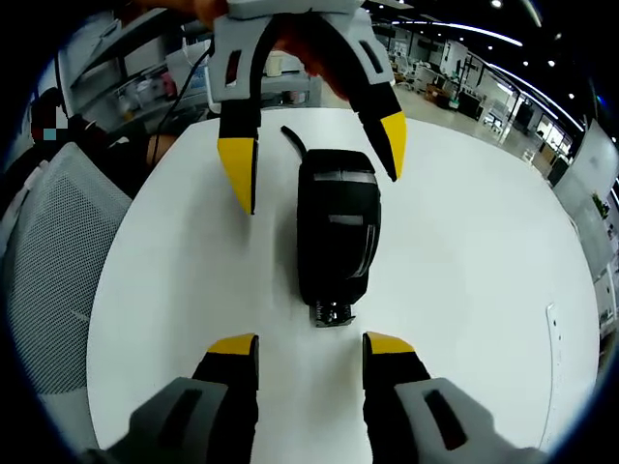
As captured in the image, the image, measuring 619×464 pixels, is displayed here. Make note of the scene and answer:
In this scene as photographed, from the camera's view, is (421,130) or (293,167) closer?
(293,167)

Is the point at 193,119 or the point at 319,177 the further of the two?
the point at 193,119

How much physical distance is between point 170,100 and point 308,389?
4.089 ft

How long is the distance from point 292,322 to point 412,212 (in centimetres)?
16.5

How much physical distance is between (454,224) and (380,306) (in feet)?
0.462

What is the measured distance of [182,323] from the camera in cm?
13.0

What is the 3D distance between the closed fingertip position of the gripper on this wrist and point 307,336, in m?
0.015

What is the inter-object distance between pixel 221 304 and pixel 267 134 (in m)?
0.261

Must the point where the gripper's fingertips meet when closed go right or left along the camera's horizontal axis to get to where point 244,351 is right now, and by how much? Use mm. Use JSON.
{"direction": "left", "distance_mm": 37}

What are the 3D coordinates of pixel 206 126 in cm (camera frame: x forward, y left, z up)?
(32.6, 21.6, 22.4)

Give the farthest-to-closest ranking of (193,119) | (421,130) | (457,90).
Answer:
(457,90), (193,119), (421,130)

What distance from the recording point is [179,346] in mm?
119

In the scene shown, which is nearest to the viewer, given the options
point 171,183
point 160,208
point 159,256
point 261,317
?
point 261,317

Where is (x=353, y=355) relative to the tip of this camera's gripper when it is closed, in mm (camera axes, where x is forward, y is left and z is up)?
(1, -24, -22)

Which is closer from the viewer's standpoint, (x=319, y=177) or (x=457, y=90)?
(x=319, y=177)

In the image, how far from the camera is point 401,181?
0.768ft

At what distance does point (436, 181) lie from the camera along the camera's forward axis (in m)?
0.242

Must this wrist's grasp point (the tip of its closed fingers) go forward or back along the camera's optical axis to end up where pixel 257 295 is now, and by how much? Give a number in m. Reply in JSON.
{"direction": "forward", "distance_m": 0.024}

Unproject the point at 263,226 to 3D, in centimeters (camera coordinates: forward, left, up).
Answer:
(18.6, 4.7, 1.0)

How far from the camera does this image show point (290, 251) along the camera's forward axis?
0.172m

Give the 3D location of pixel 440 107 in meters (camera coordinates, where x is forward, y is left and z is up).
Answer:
(2.992, -2.619, 2.688)

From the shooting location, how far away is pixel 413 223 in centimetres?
19.5

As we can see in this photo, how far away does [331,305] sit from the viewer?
130 mm

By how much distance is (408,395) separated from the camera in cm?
4.7

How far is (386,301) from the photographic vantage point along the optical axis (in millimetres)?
149

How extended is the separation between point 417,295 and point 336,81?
0.582 feet

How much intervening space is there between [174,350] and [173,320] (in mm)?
26
